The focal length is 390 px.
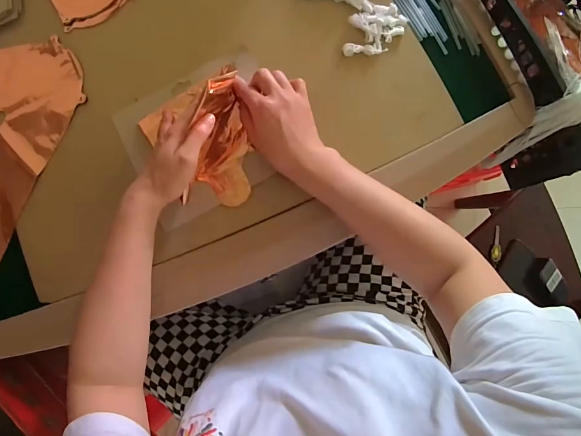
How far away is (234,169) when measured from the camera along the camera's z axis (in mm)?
447

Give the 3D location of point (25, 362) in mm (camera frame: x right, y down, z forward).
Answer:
(-445, 275, 540)

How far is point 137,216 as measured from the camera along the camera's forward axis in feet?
1.158

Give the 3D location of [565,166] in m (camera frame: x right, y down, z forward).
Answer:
(0.455, -0.061, 0.528)

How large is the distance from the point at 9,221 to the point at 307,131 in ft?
1.301

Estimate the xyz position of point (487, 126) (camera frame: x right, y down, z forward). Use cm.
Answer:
(27.3, -11.3, 48.0)

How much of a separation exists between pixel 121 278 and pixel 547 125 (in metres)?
0.614

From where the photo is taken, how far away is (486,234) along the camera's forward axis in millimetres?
819

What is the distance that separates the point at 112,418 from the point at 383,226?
1.048 ft

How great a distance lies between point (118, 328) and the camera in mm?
337

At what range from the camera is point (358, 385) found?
0.311m

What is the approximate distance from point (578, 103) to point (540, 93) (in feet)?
0.412

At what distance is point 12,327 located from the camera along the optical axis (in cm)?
41.3

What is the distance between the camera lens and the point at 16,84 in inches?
16.64

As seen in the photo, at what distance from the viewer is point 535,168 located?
2.061ft

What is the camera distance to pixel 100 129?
43.3 cm

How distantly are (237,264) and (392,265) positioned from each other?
17.8 centimetres
